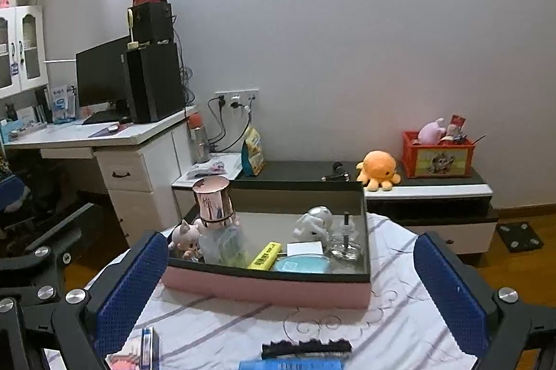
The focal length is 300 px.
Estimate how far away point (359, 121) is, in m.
1.418
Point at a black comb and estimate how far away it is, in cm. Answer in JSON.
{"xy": [307, 347], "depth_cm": 25.2}
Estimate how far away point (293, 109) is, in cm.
146.1
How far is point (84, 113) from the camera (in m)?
1.707
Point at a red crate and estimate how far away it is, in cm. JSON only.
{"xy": [438, 158], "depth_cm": 119.3}
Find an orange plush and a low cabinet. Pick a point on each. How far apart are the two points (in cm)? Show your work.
Orange plush: at (378, 177), depth ≈ 118.8 cm
Low cabinet: at (428, 194), depth ≈ 109.6 cm
Offset across the image ≈ 20.6 cm
Depth offset = 118.8 - 109.6 = 9.2 cm
Total distance = √(offset across the image² + depth offset²) = √(20.6² + 9.2²) = 22.6 cm
